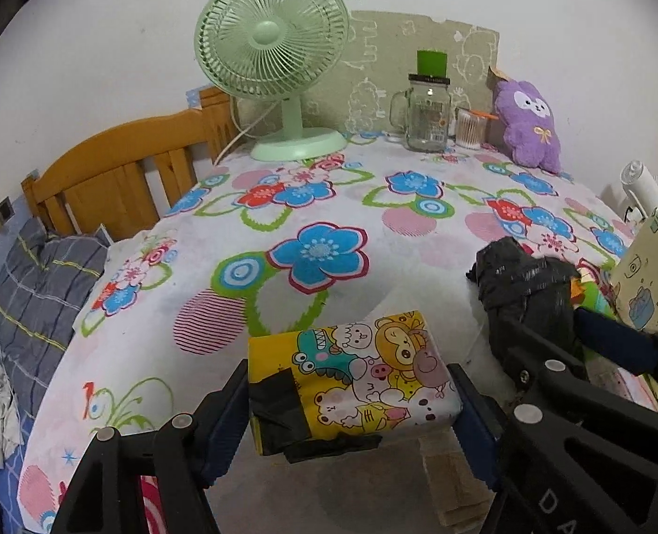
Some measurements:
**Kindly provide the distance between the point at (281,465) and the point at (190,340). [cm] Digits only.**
10.5

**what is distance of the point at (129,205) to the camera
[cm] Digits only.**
66.9

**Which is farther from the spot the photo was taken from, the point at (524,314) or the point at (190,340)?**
point at (190,340)

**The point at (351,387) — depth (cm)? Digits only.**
9.4

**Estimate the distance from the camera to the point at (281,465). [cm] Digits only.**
11.3

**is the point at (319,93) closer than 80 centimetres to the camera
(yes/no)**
Yes.

